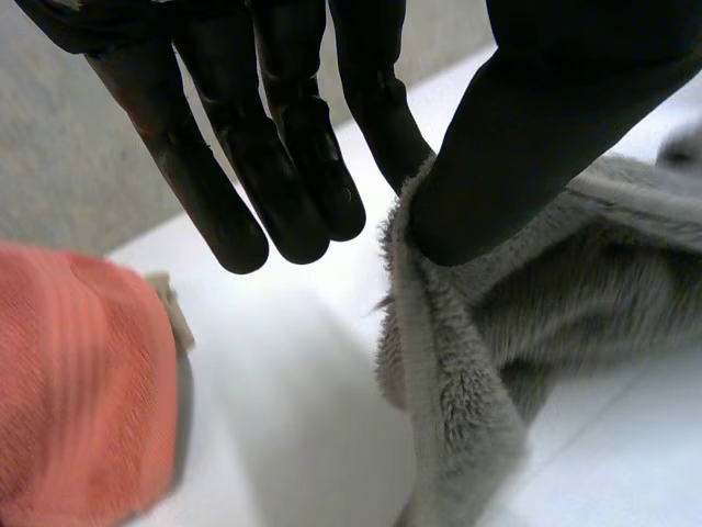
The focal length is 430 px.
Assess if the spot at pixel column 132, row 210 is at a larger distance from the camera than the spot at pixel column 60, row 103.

yes

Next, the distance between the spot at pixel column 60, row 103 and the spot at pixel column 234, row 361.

The distance separating the spot at pixel column 60, row 103 and the spot at pixel column 234, row 361 is roughly 38.6 centimetres.

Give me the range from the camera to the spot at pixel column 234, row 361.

Relative to the camera, the spot at pixel column 234, row 361 sits at a depth of 28.7 centimetres.

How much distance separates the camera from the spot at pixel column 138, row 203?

The picture puts the spot at pixel column 138, row 203 at a depth of 55.1 centimetres.

